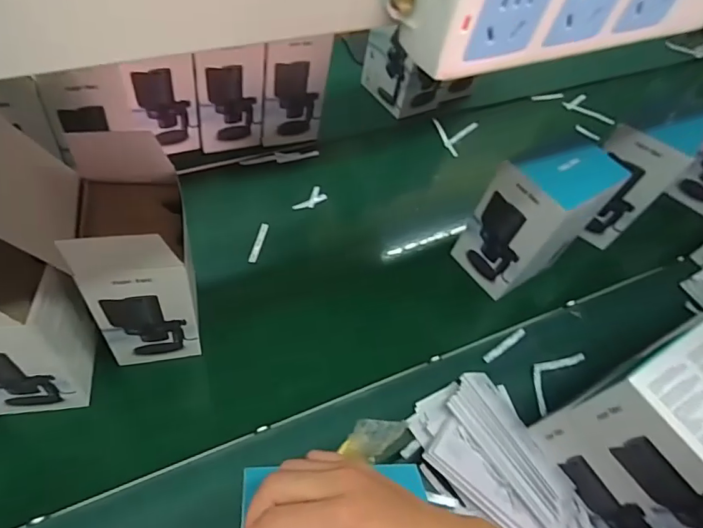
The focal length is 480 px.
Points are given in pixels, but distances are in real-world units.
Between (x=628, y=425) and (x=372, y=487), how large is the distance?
374 mm

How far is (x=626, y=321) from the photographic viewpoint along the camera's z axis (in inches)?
33.58

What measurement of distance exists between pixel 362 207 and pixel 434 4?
1.14 meters

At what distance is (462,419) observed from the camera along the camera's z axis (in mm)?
659

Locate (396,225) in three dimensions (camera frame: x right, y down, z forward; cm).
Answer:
(11.2, -10.2, 126.6)

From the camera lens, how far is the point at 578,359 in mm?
783

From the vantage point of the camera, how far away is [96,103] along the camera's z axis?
26.79 inches

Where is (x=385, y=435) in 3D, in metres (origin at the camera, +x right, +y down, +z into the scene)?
(0.023, 0.123, 0.345)

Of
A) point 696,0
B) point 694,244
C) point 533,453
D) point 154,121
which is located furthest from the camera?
point 694,244

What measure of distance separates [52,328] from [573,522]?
0.69 meters

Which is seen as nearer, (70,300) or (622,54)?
(70,300)

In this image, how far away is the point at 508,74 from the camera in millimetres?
1155

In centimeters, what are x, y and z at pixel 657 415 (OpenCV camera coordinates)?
(30.0, 15.0, 50.0)

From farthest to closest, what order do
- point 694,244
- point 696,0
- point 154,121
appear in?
point 694,244 > point 154,121 > point 696,0

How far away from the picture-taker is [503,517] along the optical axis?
0.61 metres

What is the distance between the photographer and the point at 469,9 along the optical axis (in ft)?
0.58

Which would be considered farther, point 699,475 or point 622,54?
point 622,54

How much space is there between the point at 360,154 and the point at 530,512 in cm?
90.4

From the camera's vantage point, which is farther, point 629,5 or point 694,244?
point 694,244

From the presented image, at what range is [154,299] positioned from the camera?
0.55 m

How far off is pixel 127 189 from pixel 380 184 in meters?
0.79

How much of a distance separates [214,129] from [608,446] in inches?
30.73

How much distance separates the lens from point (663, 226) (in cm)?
99.4
